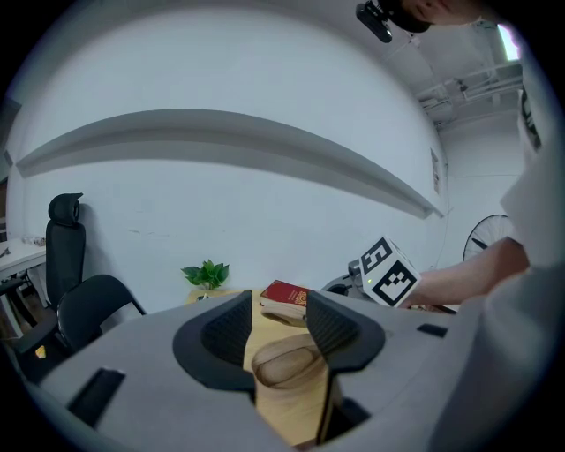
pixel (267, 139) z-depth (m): 0.590
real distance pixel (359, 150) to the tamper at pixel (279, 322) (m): Not in the image
